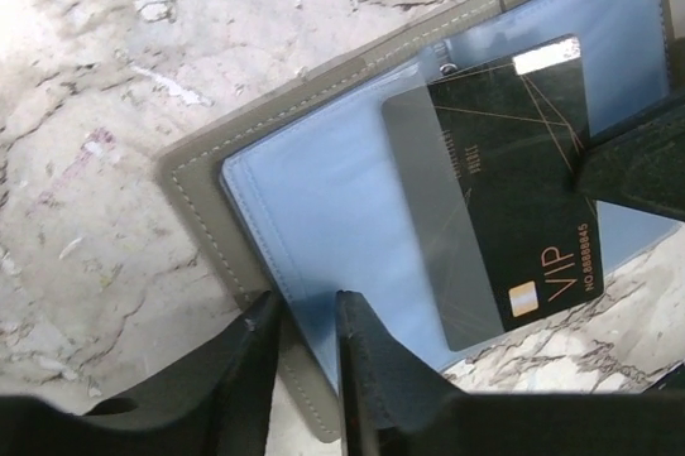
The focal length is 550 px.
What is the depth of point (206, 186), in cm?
13.8
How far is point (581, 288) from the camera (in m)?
0.17
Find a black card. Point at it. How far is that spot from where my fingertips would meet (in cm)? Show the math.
Where the fingertips would meet: pixel (307, 302), depth ≈ 14.9 cm
Black card: pixel (497, 163), depth ≈ 15.2 cm
Forward = object depth − fingertip depth = 15.2 − 14.9 = 0.3 cm
Right of the fingertips ≈ 5.3 cm
Down from the fingertips ≈ -3.8 cm
Straight-line distance = √(forward² + right² + down²) = √(0.3² + 5.3² + (-3.8)²) = 6.5 cm
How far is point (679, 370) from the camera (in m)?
0.24
